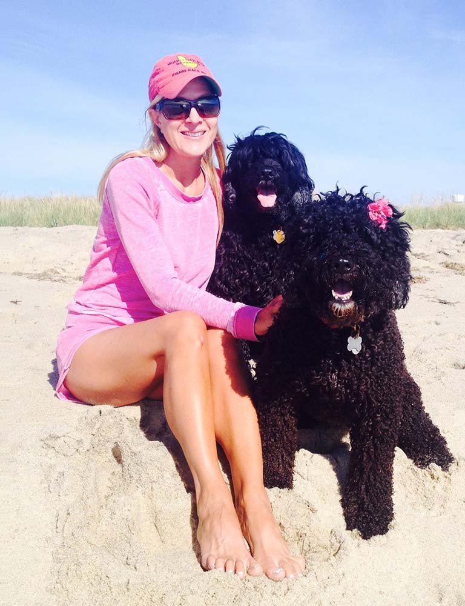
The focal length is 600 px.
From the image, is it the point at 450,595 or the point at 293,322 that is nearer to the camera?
the point at 450,595

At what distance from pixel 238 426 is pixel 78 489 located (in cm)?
79

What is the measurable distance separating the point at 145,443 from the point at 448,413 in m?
1.87

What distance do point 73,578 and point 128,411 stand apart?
1108mm

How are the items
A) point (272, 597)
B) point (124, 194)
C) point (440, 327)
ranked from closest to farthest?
point (272, 597), point (124, 194), point (440, 327)

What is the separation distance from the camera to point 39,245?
29.3ft

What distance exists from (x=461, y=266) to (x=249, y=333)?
6369 mm

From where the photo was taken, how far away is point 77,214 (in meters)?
12.8

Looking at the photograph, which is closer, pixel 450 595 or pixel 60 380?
pixel 450 595

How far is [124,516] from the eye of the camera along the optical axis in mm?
2576

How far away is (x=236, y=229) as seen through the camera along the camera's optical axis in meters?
4.09

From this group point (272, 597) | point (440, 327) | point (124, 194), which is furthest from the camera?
point (440, 327)

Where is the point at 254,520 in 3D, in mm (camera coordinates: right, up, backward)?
(94, -925, -2535)

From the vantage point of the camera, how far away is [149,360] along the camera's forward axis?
118 inches

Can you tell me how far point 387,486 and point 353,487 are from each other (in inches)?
6.0

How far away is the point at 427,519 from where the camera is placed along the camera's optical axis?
277 cm

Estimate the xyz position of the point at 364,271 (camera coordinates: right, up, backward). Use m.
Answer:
(0.54, 0.13, -2.45)

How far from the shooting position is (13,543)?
2.45m

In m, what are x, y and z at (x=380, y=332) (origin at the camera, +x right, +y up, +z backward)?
(0.68, -0.14, -2.75)

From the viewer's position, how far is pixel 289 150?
4.32 meters

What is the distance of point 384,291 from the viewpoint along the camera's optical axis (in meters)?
2.52

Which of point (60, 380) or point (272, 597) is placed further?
point (60, 380)

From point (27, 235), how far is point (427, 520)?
8.35m
